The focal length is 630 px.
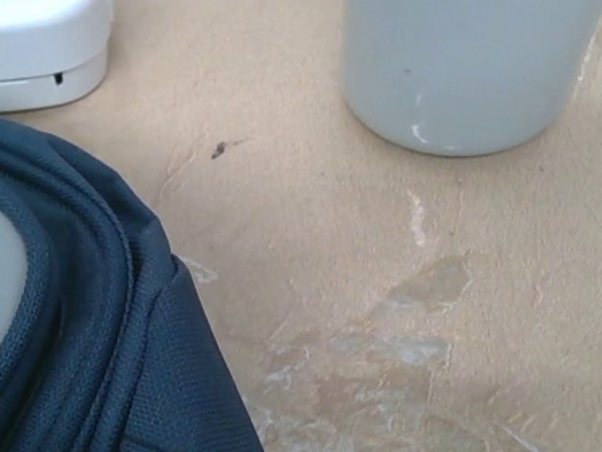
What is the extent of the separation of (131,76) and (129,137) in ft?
0.125

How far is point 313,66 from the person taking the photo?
0.259 m

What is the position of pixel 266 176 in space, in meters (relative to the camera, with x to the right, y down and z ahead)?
(-0.012, -0.017, 0.219)

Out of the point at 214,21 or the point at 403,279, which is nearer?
the point at 403,279

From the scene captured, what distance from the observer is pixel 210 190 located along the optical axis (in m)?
0.214

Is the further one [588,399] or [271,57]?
[271,57]

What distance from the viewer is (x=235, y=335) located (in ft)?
0.580

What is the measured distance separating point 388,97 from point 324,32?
7.2cm

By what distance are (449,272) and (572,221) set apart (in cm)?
4.5

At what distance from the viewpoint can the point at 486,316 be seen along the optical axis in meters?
0.183

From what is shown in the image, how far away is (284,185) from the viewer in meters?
0.216

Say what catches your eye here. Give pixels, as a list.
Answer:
- grey cup (491,10)

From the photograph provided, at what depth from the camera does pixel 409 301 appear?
186mm

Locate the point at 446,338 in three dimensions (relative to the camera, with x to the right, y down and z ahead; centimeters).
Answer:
(4.0, 3.1, 17.8)

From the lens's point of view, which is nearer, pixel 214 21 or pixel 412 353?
pixel 412 353

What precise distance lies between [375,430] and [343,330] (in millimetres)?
30

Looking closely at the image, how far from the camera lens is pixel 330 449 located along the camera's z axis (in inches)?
6.12

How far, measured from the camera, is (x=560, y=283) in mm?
191
